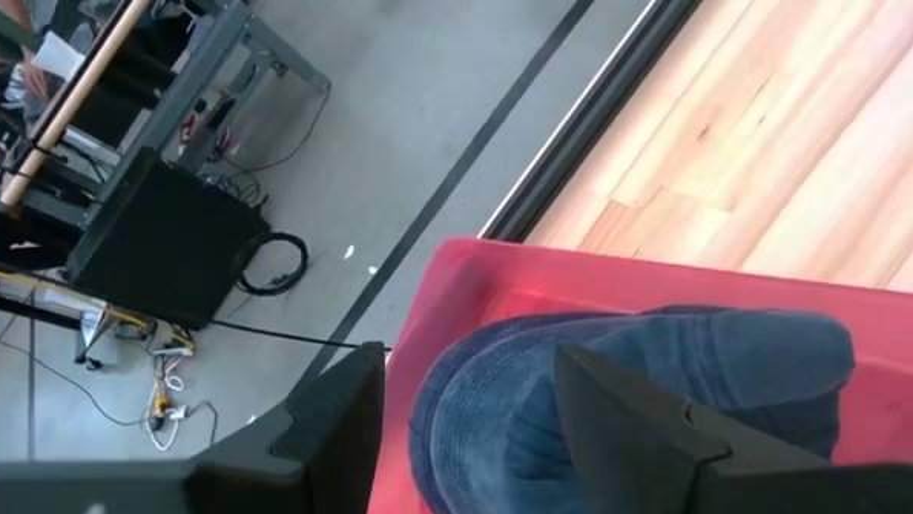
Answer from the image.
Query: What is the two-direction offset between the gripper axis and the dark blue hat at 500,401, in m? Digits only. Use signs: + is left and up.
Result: (-0.024, -0.077)
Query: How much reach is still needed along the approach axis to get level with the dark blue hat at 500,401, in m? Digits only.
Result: 0.103
